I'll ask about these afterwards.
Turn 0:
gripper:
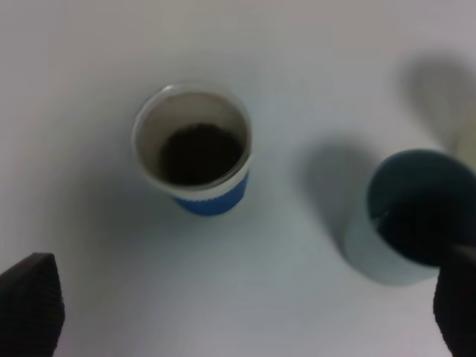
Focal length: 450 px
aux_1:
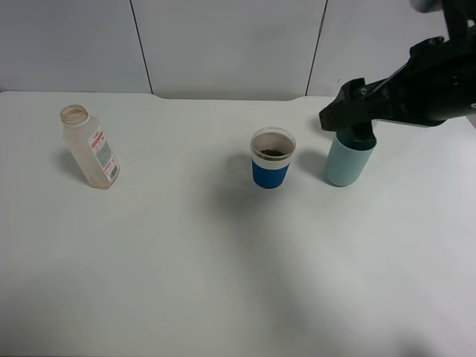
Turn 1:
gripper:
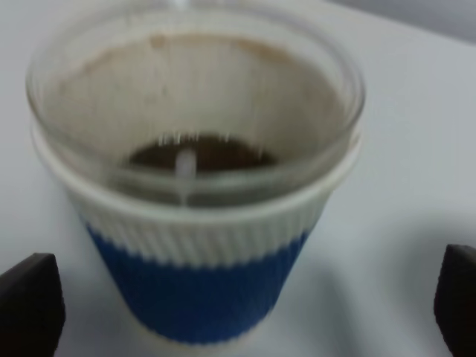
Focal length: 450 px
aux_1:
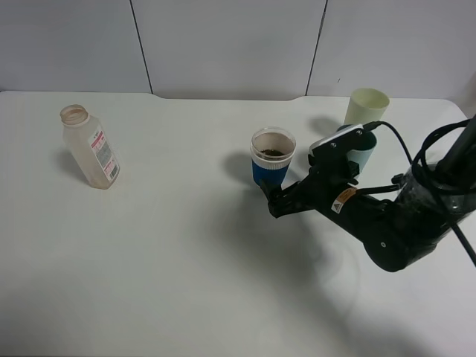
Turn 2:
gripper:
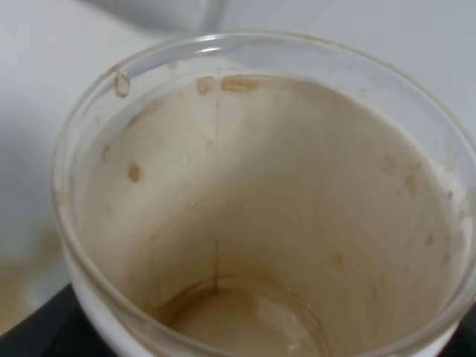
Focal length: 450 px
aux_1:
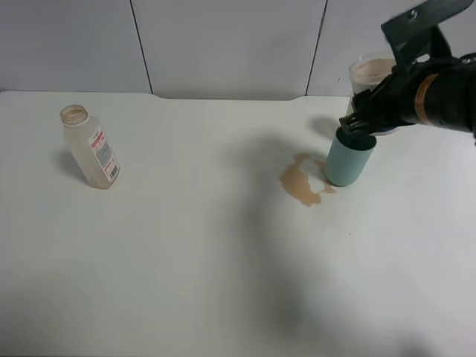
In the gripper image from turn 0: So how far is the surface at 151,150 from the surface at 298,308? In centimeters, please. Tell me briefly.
Roughly 15.5 cm.
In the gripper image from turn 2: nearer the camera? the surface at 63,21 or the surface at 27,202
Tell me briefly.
Going with the surface at 27,202.
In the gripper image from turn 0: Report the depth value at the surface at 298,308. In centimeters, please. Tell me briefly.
Somewhere near 32.7 cm.
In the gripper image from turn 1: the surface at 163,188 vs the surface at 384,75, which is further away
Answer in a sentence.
It would be the surface at 384,75.
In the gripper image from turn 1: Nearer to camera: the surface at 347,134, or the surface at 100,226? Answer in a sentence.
The surface at 100,226 is closest.
